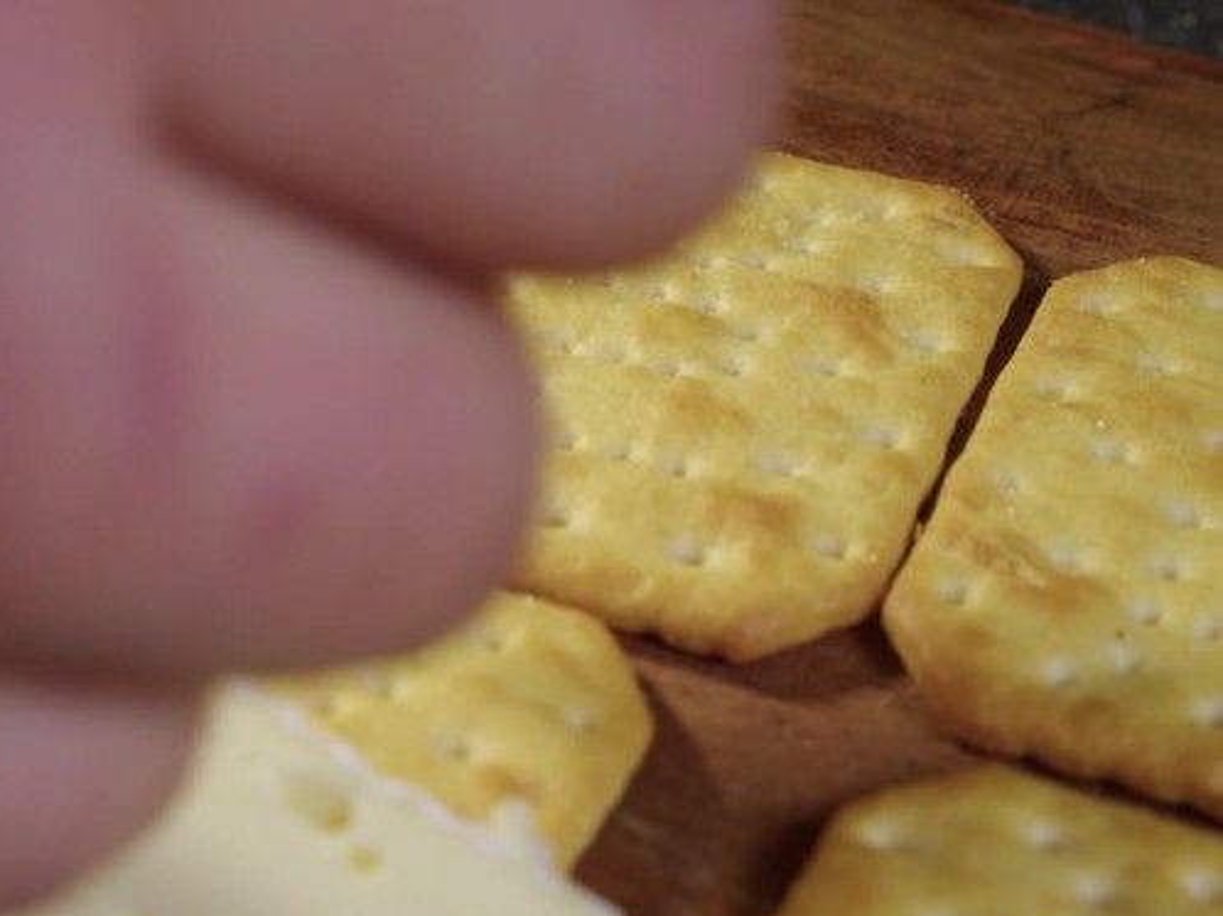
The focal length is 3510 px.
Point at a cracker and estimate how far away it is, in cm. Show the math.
Pixel: (757, 406)
Endpoints: (575, 602), (954, 195)
Span in pixels = sqrt((954 - 575)^2 + (602 - 195)^2) = 556 px
Physical span ≈ 4.9 cm
Distance from the camera = focal length * physical span / span in pixels = 3510 * 4.9 / 556 = 30.9 cm
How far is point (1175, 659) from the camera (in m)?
0.28
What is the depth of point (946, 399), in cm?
31.3
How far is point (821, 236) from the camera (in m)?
0.34
